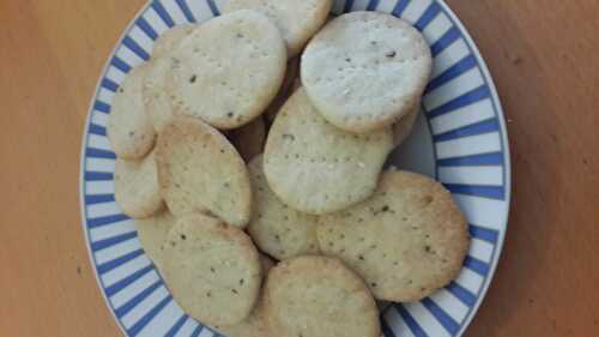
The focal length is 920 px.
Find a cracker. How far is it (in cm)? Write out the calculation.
Location: (400, 238)
Endpoints: (319, 240), (467, 235)
Size in the image = √((467 - 319)² + (240 - 235)²) = 148 px
Real size ≈ 6.9 cm
Depth = focal length · real size / size in the image = 920 · 6.9 / 148 = 42.9 cm
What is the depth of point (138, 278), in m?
0.513
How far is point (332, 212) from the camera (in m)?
0.434
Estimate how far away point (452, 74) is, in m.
0.420
